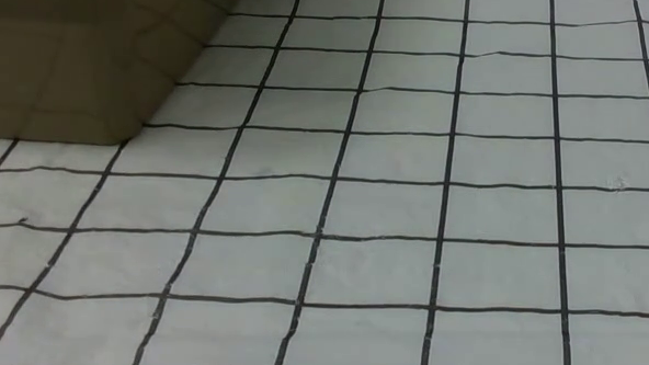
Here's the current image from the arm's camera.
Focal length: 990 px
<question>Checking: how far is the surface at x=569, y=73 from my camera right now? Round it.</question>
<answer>49cm</answer>
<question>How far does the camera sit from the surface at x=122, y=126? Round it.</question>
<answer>45cm</answer>
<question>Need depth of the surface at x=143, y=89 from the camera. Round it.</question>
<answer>45cm</answer>
